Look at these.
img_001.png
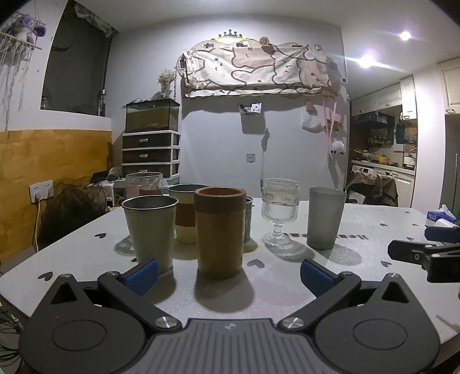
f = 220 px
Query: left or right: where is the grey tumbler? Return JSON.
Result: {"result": "right"}
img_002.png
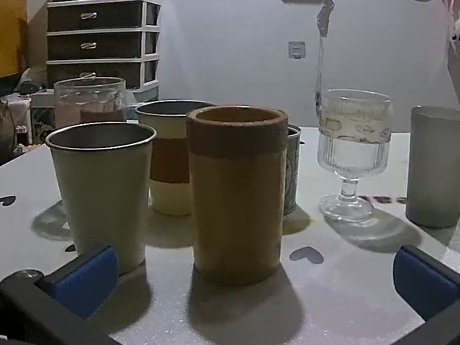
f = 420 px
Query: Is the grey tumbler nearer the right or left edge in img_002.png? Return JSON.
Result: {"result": "right"}
